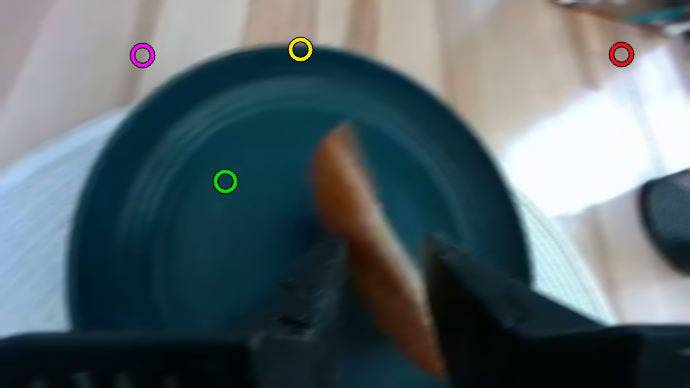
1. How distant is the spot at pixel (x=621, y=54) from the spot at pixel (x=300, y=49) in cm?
35.8 cm
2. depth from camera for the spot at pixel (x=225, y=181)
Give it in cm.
17.0 cm
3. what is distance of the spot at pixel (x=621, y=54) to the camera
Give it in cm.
37.0 cm
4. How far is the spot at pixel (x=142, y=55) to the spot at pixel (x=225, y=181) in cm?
8.4 cm
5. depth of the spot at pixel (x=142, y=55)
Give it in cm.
19.4 cm
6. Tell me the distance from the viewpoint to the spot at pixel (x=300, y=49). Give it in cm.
18.6 cm
